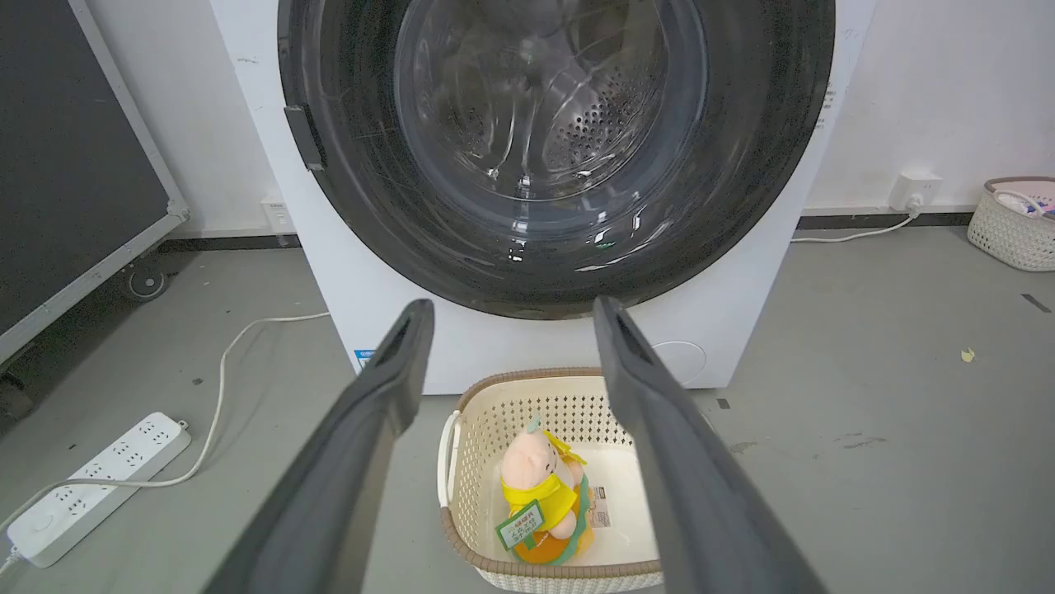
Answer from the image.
Input: Were the photo reflected across its horizontal midline, where would the wall socket end up, left or right?
Output: right
Input: If the image were flipped top to bottom before planning, on which side, left or right, would the wall socket appear?
Output: right
